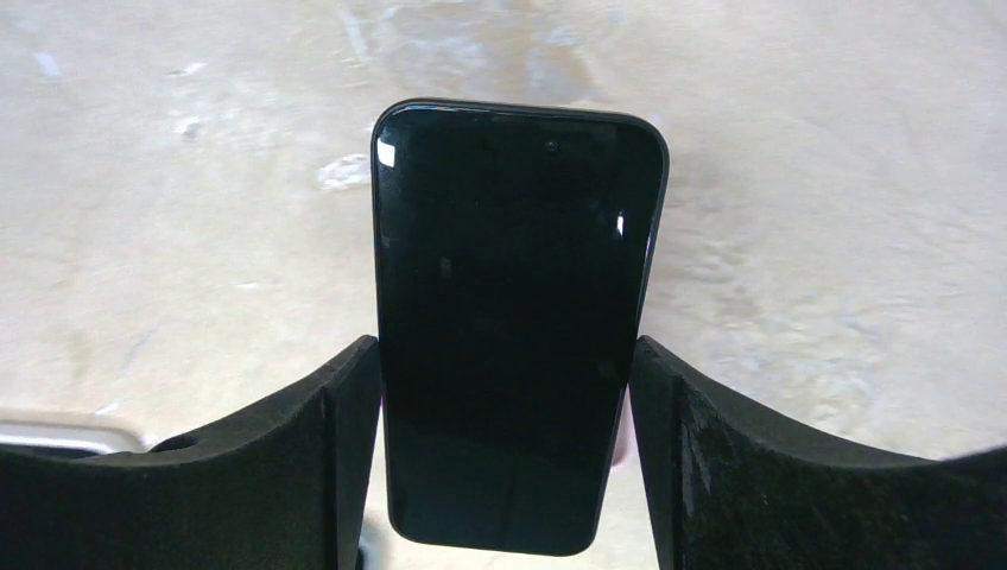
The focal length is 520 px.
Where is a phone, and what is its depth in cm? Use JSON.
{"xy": [519, 189], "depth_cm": 12.4}
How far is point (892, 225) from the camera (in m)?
0.234
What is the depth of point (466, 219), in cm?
12.8
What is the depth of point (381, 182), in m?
0.126
